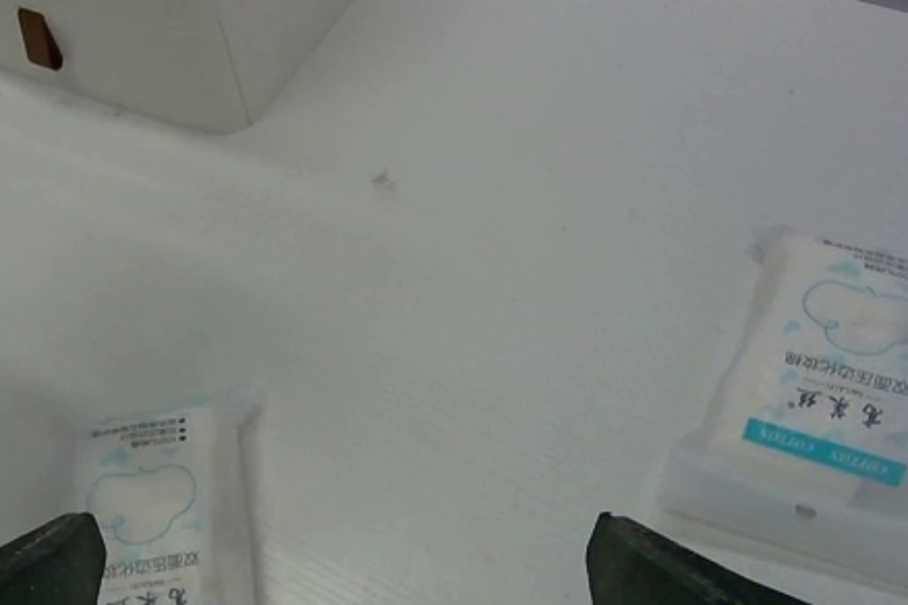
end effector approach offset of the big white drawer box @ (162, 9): 37cm
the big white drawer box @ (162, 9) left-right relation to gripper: left
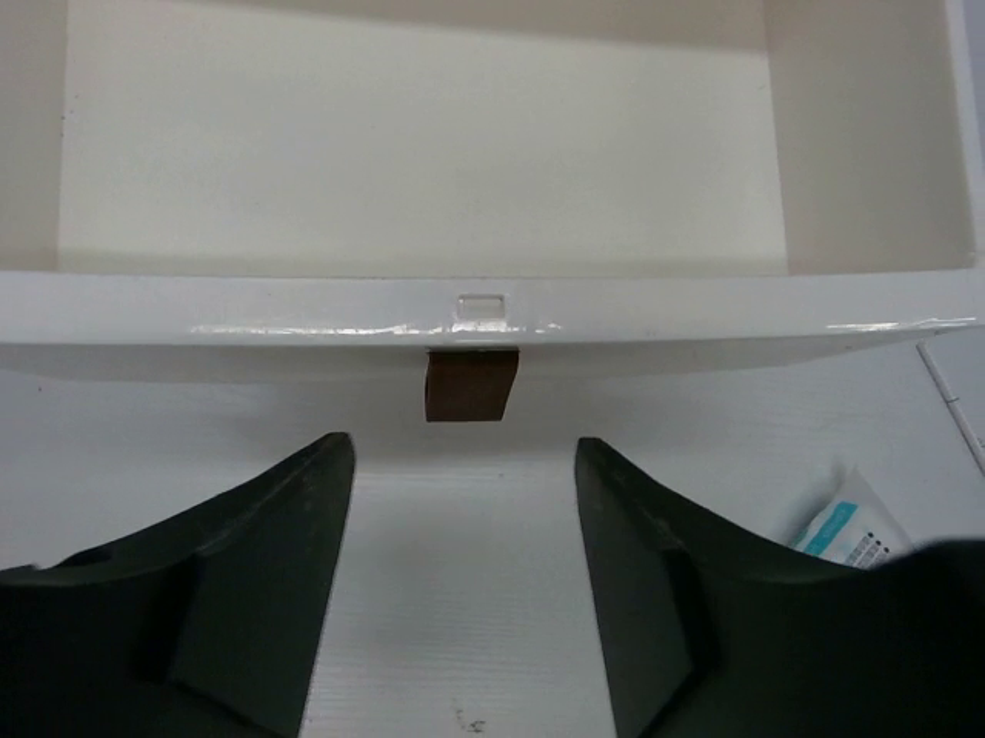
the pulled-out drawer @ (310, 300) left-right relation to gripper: left
